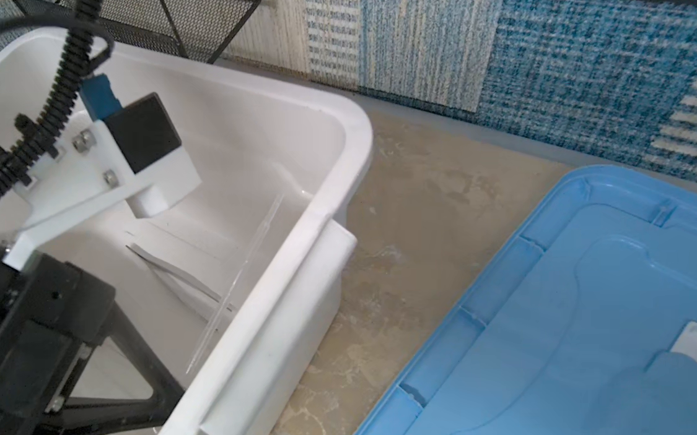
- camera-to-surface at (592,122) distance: 43 centimetres
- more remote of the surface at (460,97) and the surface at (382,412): The surface at (460,97)
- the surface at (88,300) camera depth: 13 centimetres
